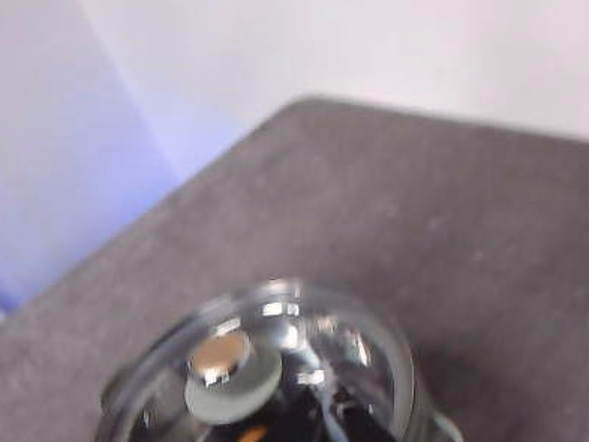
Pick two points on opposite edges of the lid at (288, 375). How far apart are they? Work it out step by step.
Real size ~ 23.2 cm
Edges: (96, 441), (401, 338)
Apparent size = sqrt((401 - 96)**2 + (441 - 338)**2) = 322 px
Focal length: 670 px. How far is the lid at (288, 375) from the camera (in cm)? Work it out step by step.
Distance = focal length * real size / apparent size = 670 * 23.2 / 322 = 48.3 cm
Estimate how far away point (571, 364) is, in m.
0.58
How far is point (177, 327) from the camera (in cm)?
54.2
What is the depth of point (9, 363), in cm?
81.1
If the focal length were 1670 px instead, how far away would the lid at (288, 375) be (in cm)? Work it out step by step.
Distance = focal length * real size / apparent size = 1670 * 23.2 / 322 = 120.3 cm
